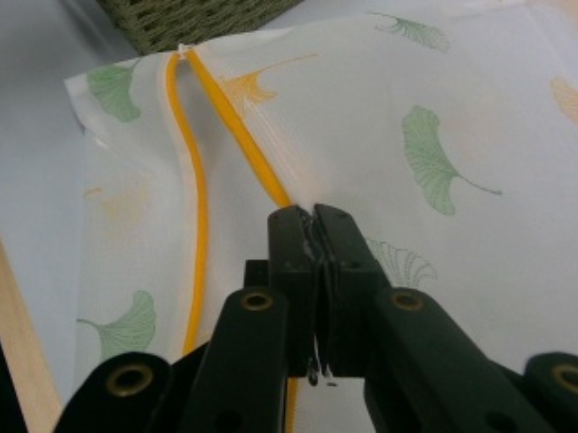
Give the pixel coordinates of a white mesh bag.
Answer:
(470, 109)

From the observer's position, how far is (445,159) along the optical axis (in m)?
0.241

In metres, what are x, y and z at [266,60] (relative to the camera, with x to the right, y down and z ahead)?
(-0.014, -0.098, 0.246)

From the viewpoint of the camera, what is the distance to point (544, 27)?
27.6cm

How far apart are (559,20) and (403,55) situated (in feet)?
0.357

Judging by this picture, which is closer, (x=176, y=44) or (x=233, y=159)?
(x=233, y=159)

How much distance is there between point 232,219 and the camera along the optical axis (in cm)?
23.9

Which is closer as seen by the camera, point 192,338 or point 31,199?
point 192,338

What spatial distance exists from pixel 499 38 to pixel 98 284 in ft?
1.021

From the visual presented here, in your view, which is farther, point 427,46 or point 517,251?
point 427,46

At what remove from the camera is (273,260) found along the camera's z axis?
8.6cm

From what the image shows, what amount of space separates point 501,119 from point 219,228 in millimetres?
187

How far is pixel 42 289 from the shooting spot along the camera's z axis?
0.236m

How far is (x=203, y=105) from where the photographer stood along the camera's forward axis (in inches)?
10.59

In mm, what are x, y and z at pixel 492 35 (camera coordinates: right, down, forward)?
(141, -127, 277)

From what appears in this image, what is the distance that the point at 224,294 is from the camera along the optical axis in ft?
0.721

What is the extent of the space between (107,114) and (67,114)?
1.92 inches

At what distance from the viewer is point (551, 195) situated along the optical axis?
22.6cm
